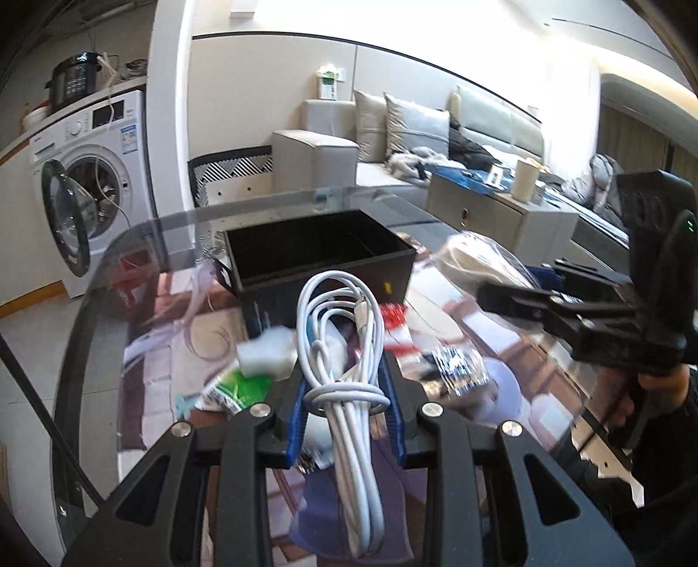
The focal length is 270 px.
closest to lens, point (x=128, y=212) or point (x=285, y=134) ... point (x=128, y=212)
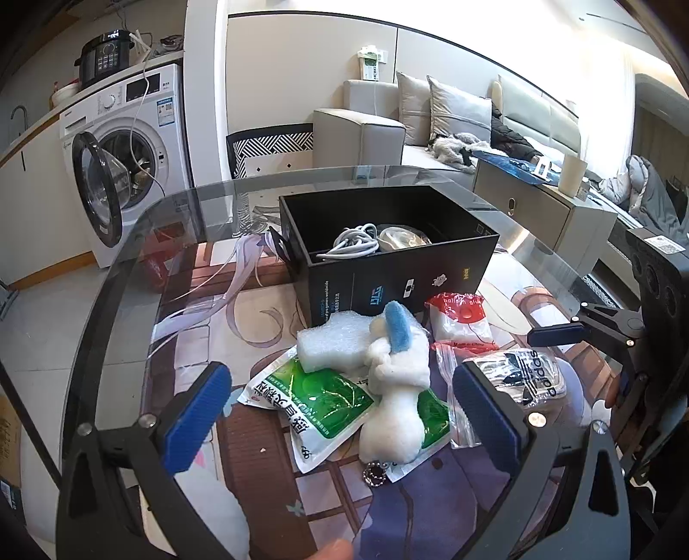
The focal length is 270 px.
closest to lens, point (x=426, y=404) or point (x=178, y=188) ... point (x=426, y=404)
